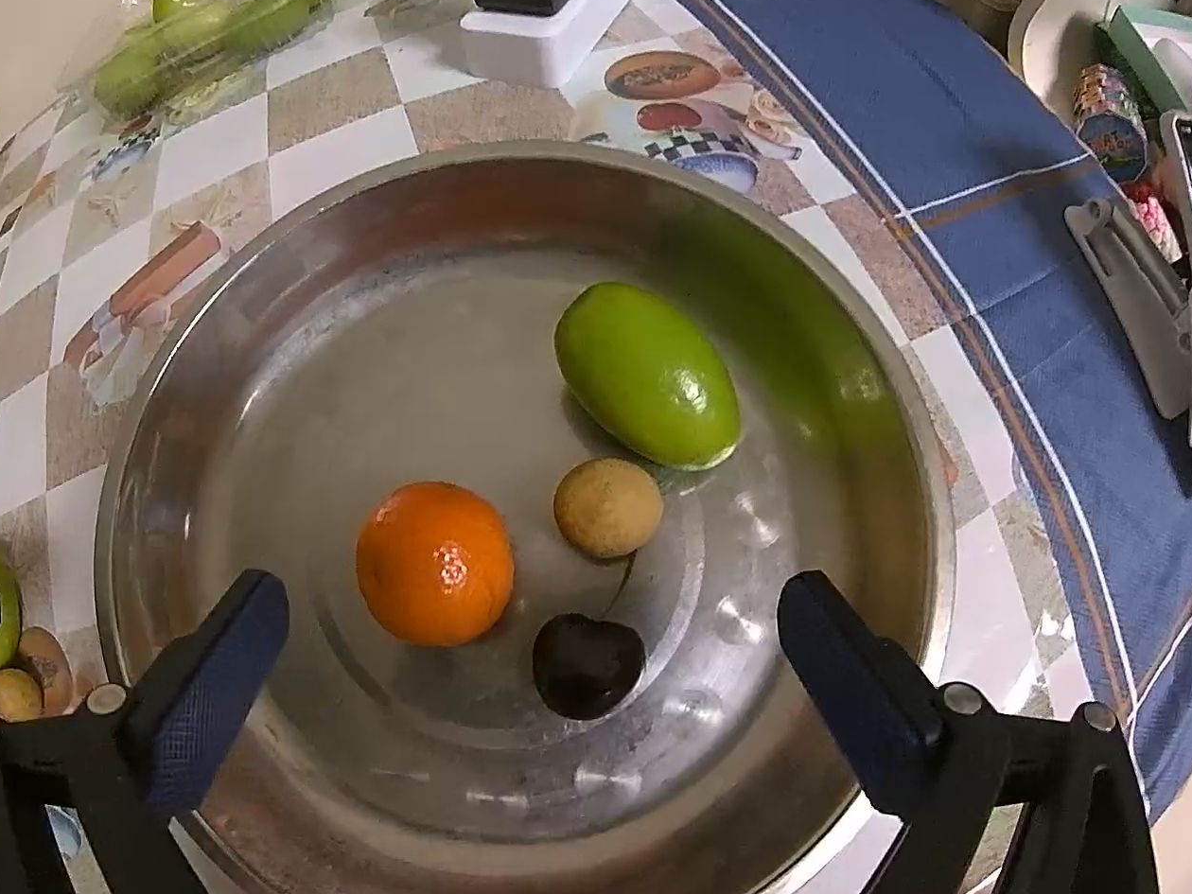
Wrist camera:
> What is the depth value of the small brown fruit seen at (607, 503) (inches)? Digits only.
5.3
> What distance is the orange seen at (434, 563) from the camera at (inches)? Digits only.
4.8
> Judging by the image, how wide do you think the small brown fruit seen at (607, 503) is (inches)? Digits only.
1.0
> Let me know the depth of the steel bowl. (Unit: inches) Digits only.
5.1
